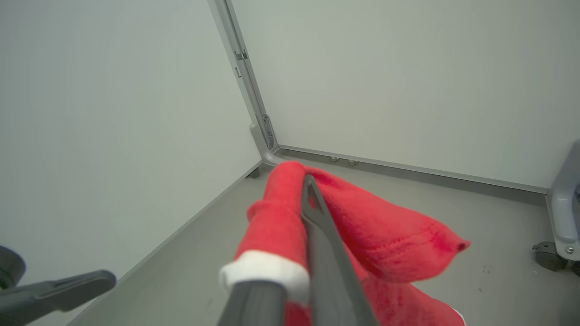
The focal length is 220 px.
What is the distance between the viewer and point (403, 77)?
599 mm

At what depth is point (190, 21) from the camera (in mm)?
645

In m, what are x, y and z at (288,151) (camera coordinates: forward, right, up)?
(1.127, -0.004, 0.053)

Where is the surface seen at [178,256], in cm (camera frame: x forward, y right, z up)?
(78.6, -39.4, -33.6)

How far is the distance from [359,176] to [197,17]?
770 mm

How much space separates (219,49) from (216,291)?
2.483 feet

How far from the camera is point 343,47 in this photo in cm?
64.6

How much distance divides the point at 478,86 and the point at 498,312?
500 millimetres

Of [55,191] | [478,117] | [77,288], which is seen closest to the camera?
[77,288]

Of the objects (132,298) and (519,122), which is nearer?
(519,122)

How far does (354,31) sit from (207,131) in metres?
0.548

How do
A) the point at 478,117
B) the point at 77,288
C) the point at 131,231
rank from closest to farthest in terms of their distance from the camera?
the point at 77,288 < the point at 478,117 < the point at 131,231

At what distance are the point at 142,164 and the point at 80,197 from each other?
0.159 m

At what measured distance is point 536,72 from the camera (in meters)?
0.441

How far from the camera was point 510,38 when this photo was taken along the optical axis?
0.436 meters

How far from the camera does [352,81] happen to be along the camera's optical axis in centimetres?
68.8

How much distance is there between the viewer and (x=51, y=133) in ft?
1.541

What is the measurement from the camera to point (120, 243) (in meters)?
0.627

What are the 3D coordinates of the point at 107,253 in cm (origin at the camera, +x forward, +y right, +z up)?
(60.7, -51.0, -25.5)

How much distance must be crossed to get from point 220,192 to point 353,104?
1.909ft

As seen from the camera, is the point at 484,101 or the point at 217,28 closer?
the point at 484,101

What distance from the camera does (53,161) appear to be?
48.2cm

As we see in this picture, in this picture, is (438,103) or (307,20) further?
(307,20)
